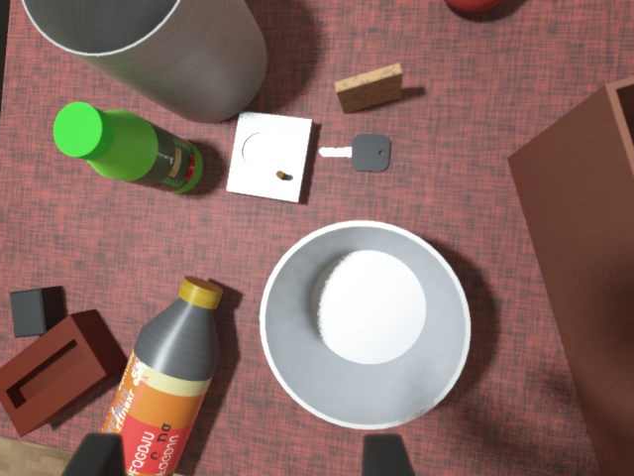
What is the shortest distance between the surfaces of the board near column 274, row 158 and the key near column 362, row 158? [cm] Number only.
0.7
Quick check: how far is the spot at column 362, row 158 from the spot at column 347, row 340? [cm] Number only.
13.5
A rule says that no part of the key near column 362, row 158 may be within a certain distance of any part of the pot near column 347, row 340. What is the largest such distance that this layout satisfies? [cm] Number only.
5.4
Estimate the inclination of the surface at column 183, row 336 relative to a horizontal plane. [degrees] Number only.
35
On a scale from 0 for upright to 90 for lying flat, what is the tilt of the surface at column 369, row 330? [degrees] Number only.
90
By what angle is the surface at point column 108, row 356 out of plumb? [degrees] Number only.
0
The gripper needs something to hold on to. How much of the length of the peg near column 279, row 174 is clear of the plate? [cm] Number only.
1.6
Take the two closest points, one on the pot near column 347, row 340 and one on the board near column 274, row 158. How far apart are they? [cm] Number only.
4.3
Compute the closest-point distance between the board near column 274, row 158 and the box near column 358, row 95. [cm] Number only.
2.3
